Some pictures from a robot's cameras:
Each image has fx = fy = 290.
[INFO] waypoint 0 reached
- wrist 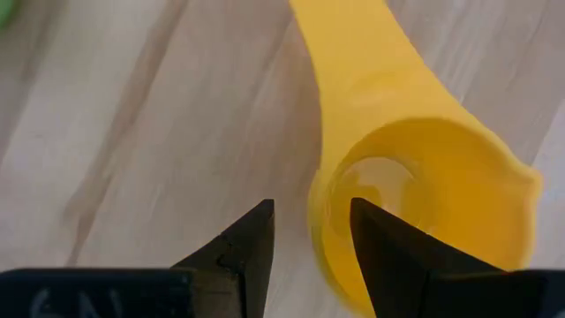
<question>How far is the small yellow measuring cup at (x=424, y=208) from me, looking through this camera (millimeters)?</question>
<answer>Approx. 129 millimeters</answer>
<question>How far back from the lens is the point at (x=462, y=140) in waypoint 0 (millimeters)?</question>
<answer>Approx. 100 millimeters</answer>
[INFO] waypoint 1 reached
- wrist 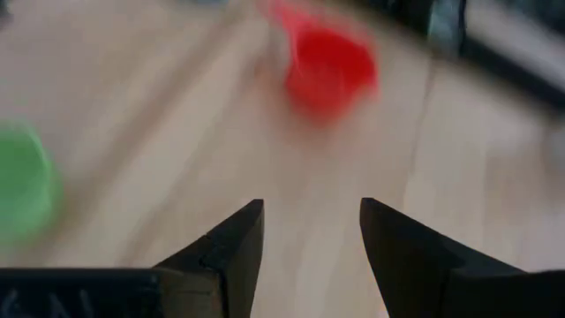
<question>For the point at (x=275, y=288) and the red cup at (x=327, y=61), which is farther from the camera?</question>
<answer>The red cup at (x=327, y=61)</answer>
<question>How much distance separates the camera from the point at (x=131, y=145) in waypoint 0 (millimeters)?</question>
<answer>Approx. 132 millimeters</answer>
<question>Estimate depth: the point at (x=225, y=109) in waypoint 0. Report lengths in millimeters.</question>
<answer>Approx. 134 millimeters</answer>
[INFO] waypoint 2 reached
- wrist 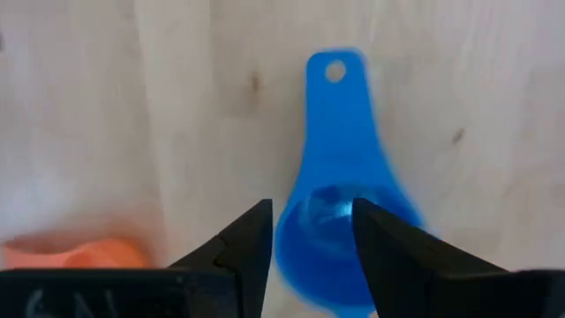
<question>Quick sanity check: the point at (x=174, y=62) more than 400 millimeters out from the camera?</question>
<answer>No</answer>
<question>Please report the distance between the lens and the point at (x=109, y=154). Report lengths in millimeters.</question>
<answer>Approx. 199 millimeters</answer>
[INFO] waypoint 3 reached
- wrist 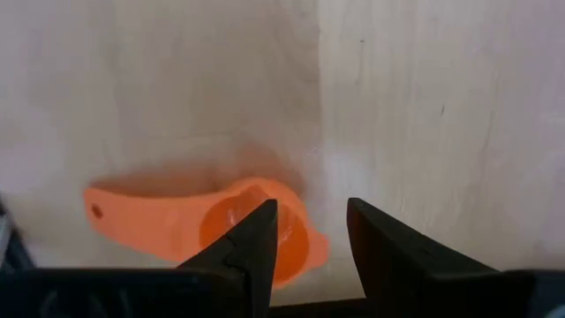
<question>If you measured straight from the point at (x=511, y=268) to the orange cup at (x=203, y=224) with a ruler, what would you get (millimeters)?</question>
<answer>Approx. 212 millimeters</answer>
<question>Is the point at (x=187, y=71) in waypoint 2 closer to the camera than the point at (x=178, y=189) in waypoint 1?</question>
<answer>Yes</answer>
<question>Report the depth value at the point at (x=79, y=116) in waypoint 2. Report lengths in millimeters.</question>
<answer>Approx. 194 millimeters</answer>
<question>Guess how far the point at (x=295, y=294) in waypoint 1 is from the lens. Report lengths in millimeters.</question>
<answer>Approx. 220 millimeters</answer>
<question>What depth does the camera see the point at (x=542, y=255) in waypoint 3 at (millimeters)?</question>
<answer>Approx. 195 millimeters</answer>
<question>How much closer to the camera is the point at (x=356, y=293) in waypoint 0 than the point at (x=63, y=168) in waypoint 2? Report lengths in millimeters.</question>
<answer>105 millimeters</answer>
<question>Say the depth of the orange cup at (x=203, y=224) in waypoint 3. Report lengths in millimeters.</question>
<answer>Approx. 155 millimeters</answer>
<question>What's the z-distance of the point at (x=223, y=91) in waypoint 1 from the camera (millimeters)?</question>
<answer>Approx. 283 millimeters</answer>
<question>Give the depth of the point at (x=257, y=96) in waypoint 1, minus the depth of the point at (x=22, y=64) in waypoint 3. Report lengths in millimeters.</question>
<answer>156 millimeters</answer>
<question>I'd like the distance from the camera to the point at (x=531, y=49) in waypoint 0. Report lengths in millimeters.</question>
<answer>Approx. 144 millimeters</answer>
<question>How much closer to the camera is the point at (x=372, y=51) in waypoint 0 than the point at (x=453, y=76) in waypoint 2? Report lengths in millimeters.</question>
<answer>72 millimeters</answer>
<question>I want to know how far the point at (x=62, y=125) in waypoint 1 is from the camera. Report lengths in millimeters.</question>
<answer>Approx. 226 millimeters</answer>
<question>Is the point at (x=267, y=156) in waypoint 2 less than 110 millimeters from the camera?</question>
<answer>No</answer>
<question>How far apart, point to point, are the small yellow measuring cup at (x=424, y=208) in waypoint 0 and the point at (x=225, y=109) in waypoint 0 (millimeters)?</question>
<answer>Approx. 102 millimeters</answer>
